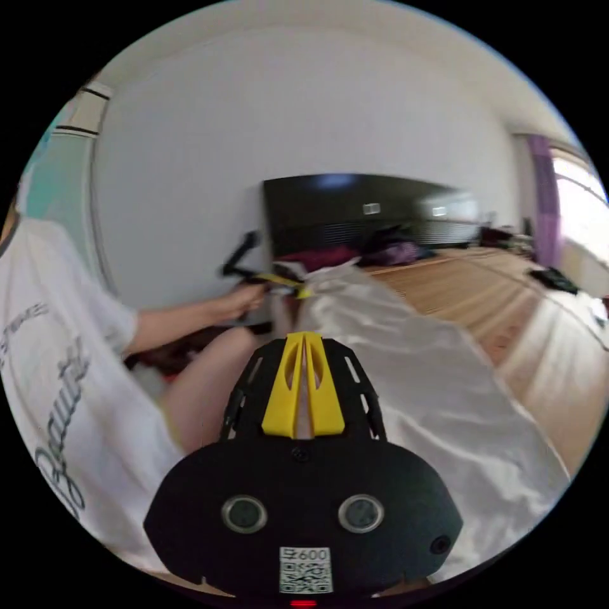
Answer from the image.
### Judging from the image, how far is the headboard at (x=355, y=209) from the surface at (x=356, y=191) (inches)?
About 9.9 inches.

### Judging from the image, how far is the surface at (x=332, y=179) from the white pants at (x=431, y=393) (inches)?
About 95.9 inches.

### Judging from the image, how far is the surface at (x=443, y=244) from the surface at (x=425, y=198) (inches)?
About 34.0 inches.

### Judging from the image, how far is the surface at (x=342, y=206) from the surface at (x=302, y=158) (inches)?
About 33.4 inches.

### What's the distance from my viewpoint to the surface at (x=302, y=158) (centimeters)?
About 181.6 centimeters.

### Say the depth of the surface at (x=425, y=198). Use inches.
About 81.9 inches.

